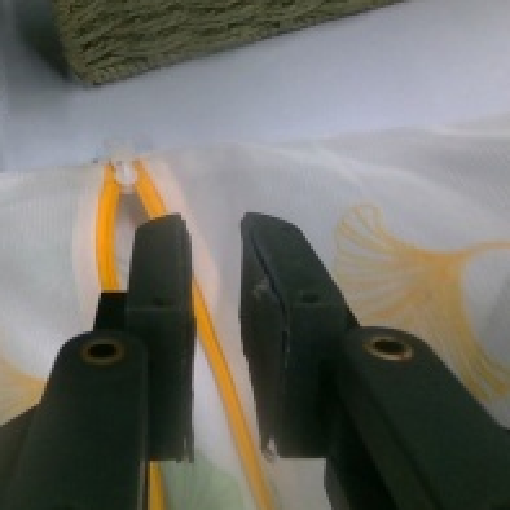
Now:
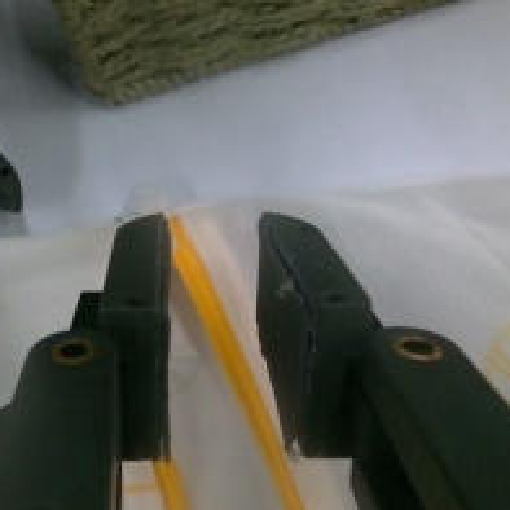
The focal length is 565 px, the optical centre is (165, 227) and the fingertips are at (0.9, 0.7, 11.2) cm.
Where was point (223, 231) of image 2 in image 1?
[174, 170]
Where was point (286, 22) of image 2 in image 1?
[223, 23]
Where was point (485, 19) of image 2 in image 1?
[376, 27]
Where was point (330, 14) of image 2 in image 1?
[256, 19]
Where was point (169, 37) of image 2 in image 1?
[135, 31]
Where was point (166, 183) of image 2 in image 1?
[132, 139]
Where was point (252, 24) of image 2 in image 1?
[197, 24]
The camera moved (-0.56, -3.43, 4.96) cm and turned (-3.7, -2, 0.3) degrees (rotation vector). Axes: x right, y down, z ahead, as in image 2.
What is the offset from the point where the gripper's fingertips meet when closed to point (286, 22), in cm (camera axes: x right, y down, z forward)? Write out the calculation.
Same point in image 1: (223, 23)
Lens distortion: small
Without the rotation = (223, 23) rotated by (3.7, 2, -0.3) degrees = (244, -21)
Shift in y = -21 - 22 = -43 px
Pixels from centre = -21 - 227 = -248 px
Depth = (focal length * move down - pixels from centre * move ahead) / shift = (565 * (-3.43) - (-248) * 4.96) / (-43) = (-1937.95 - (-1230.08)) / (-43) = -707.87 / (-43) = 16.5 cm
Right of the camera = (x - centre x) * depth / focal length = (286 - 165) * 16.5 / 565 = 3.5 cm
Down from the camera = (y - centre y) * depth / focal length = (22 - 227) * 16.5 / 565 = -6.0 cm
Offset = (right, down, depth) - fingertips = (3.5, -6.0, 16.5) - (0.9, 0.7, 11.2) = (2.6, -6.7, 5.3) cm
Is that point where the fingertips would close? no
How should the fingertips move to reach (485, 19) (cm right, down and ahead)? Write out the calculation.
Same point in image 1: (376, 27)
Lens distortion: small
Without the rotation = (376, 27) rotated by (3.7, 2, -0.3) degrees = (403, -19)
Shift in x = 403 - 485 = -82 px
Pixels from centre = 403 - 165 = 238 px
Depth = (focal length * move right - pixels from centre * move ahead) / shift = (565 * (-0.56) - 238 * 4.96) / (-82) = (-316.4 - 1180.48) / (-82) = -1496.88 / (-82) = 18.3 cm
Right of the camera = (x - centre x) * depth / focal length = (485 - 165) * 18.3 / 565 = 10.4 cm
Down from the camera = (y - centre y) * depth / focal length = (19 - 227) * 18.3 / 565 = -6.7 cm
Offset = (right, down, depth) - fingertips = (10.4, -6.7, 18.3) - (0.9, 0.7, 11.2) = (9.5, -7.4, 7.1) cm
Is that point where the fingertips would close? no
